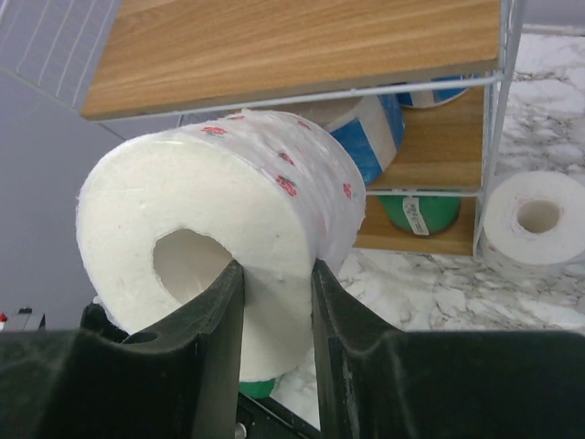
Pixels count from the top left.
1. Pixel (310, 282) vs pixel (6, 198): is the first one nearer the camera? (Y/N)
Y
2. Pixel (20, 101) — depth?
51.4 cm, roughly.
3. Judge whether pixel (192, 404) lies more than 3 cm away from the camera. (Y/N)
Y
4. Let me know the depth of pixel (466, 268).
That's 51.5 cm.
